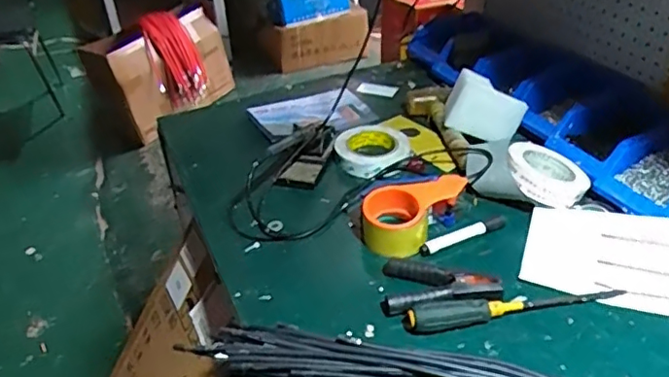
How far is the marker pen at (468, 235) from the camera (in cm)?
77.2
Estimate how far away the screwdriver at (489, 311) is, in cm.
65.5
